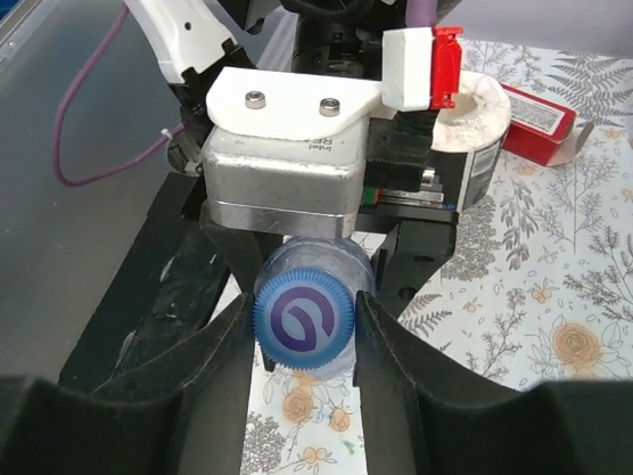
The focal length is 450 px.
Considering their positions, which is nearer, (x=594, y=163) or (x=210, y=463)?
(x=210, y=463)

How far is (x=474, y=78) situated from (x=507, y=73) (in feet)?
0.58

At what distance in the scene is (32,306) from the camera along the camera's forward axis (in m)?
0.48

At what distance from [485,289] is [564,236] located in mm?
101

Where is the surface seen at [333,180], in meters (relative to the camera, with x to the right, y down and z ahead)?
(0.004, -0.014, 0.109)

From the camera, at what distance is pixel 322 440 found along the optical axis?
38.6cm

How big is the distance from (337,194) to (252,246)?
79 mm

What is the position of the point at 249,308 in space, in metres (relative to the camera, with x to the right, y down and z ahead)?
(-0.019, 0.021, 0.130)

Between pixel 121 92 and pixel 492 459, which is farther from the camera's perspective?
pixel 121 92

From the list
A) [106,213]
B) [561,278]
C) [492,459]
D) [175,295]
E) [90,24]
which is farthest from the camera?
[90,24]

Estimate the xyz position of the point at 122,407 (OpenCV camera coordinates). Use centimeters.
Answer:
(-1.8, 1.6, 4.1)

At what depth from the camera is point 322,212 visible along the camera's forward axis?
4.57 inches

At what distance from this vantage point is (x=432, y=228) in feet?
0.54

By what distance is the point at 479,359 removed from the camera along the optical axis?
1.321ft

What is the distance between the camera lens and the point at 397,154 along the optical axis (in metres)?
0.12

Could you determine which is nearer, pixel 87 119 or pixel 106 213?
pixel 106 213

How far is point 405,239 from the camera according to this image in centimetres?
16.6

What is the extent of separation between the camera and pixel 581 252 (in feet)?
1.44

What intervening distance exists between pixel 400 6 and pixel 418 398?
144 mm

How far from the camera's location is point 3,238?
537 millimetres

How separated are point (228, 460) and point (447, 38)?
10.5cm

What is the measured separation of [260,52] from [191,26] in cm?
25.8

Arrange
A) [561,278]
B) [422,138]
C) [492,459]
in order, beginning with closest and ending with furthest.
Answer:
[492,459], [422,138], [561,278]
